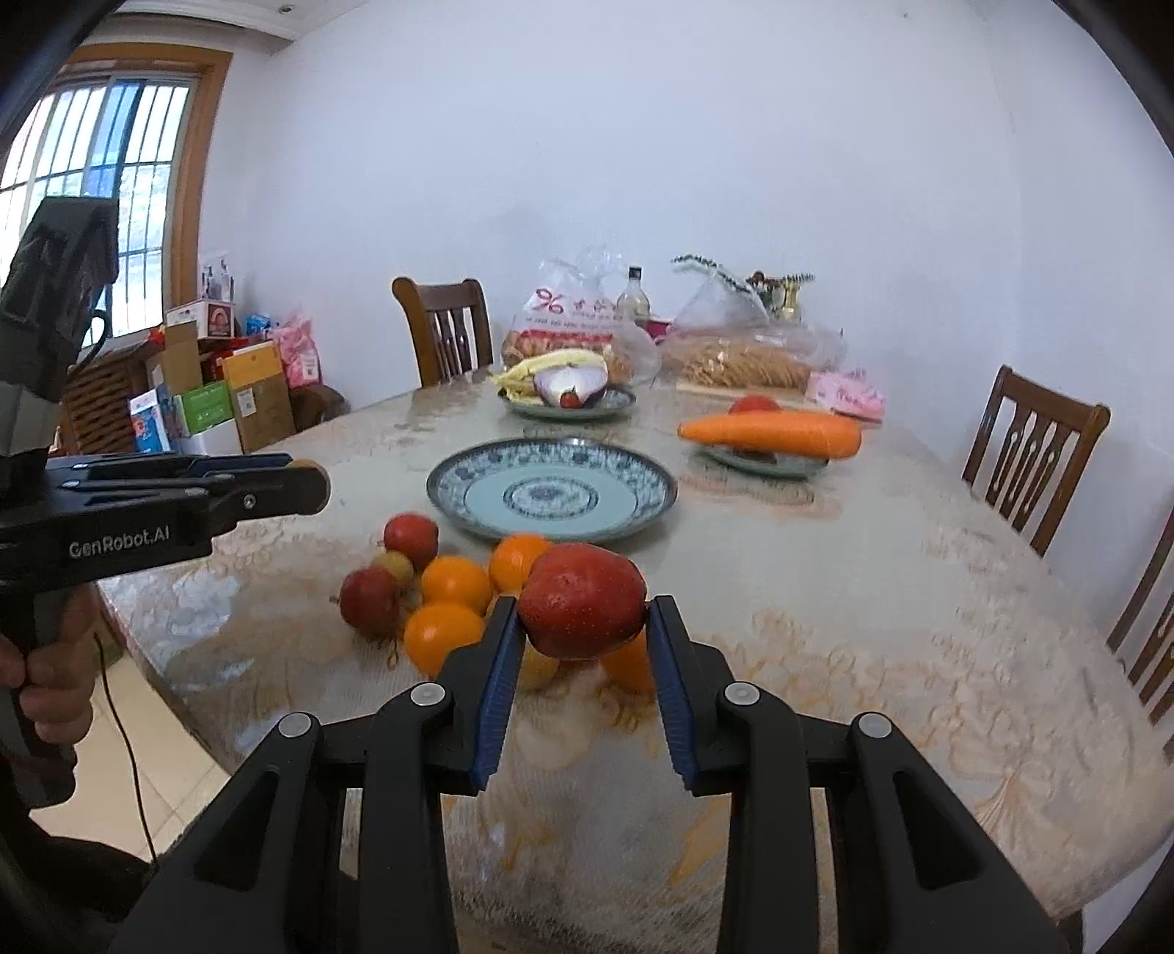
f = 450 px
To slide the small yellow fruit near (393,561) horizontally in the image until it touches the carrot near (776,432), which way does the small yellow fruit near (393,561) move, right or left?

right

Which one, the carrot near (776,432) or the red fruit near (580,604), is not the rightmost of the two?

the red fruit

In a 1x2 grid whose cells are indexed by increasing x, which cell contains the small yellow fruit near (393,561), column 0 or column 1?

column 0

